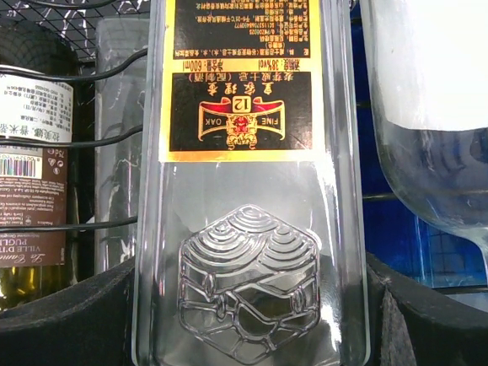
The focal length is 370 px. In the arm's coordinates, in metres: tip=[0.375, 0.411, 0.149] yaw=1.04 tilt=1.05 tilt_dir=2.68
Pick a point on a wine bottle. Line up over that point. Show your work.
Wine bottle: pixel (251, 253)
Going straight down, the gripper lands at: (256, 249)
Gap right in the picture ≈ 0.008 m
Gap up in the picture ≈ -0.004 m
Picture right, in the arm's axes = (cos(yaw), sin(yaw)) = (cos(1.04), sin(1.04)) = (0.506, 0.862)
Picture up, in the arm's axes = (-sin(yaw), cos(yaw)) = (-0.862, 0.506)
Move = gap right × picture right + gap up × picture up = 0.008 × (0.506, 0.862) + (-0.004) × (-0.862, 0.506) = (0.007, 0.005) m
New position = tip + move = (0.375, 0.411) + (0.007, 0.005) = (0.382, 0.416) m
Distance to move = √(0.007² + 0.005²) = 0.009 m
Lined up already (within 0.02 m)? 0.009 < 0.02, so yes
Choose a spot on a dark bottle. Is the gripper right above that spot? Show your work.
Dark bottle: pixel (7, 169)
Going straight down, the gripper lands at: (256, 249)
Gap right in the picture ≈ -0.158 m
Gap up in the picture ≈ 0.052 m
Picture right, in the arm's axes = (cos(yaw), sin(yaw)) = (cos(1.04), sin(1.04)) = (0.506, 0.862)
Picture up, in the arm's axes = (-sin(yaw), cos(yaw)) = (-0.862, 0.506)
Move = gap right × picture right + gap up × picture up = -0.158 × (0.506, 0.862) + 0.052 × (-0.862, 0.506) = (-0.125, -0.110) m
New position = tip + move = (0.375, 0.411) + (-0.125, -0.110) = (0.250, 0.301) m
Distance to move = √((-0.125)² + (-0.110)²) = 0.167 m
Lined up (within 0.02 m)? 0.167 ≥ 0.02, so no
